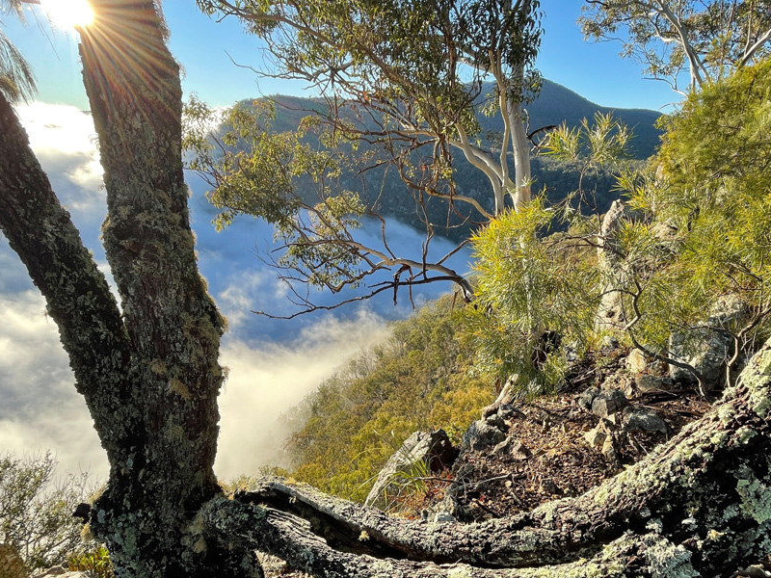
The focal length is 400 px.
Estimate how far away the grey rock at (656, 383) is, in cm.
277.1
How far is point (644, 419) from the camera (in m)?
2.29
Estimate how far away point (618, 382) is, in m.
3.02
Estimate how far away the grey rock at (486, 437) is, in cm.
279.2
